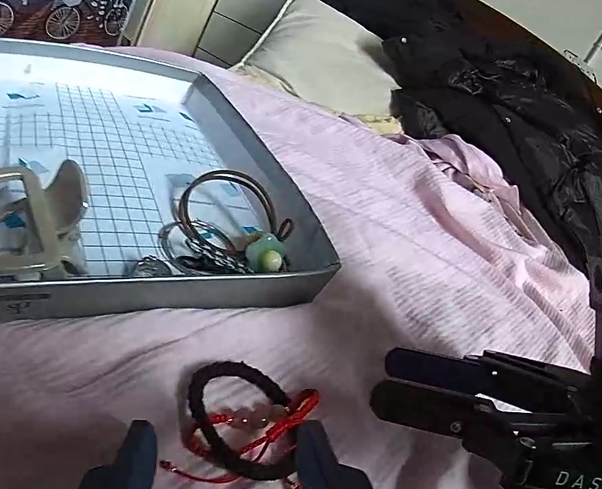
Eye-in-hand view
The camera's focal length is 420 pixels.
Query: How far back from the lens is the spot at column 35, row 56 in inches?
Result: 10.4 inches
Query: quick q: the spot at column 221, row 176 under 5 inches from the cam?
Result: Nope
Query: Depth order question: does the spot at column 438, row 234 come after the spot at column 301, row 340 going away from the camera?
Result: Yep
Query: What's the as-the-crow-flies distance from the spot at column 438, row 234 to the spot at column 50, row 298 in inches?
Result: 13.4 inches
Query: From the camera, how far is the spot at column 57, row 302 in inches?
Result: 5.3 inches
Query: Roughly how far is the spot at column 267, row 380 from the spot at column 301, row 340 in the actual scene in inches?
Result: 1.4 inches
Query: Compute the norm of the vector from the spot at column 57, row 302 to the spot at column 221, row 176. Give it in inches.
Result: 5.3 inches
